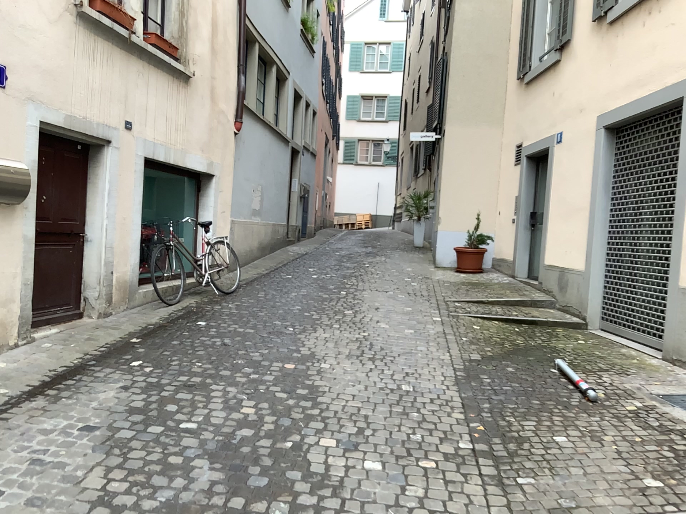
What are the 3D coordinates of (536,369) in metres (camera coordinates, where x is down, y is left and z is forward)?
(0.93, -1.64, 4.75)

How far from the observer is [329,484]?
9.18 ft

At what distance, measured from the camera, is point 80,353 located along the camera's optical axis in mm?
4484

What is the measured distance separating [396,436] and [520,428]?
2.61ft

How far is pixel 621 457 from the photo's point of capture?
10.3ft

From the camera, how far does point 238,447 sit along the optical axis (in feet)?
10.2

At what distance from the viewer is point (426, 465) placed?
306 cm

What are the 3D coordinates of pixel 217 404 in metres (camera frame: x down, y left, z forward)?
(0.94, 0.77, 3.67)

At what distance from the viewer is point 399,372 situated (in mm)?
4551

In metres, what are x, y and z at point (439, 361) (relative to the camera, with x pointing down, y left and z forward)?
(0.89, -0.87, 4.88)

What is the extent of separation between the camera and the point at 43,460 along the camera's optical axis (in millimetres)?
2832

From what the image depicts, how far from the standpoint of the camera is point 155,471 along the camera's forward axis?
2.81m

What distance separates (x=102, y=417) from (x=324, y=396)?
1418 millimetres

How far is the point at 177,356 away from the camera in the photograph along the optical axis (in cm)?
457
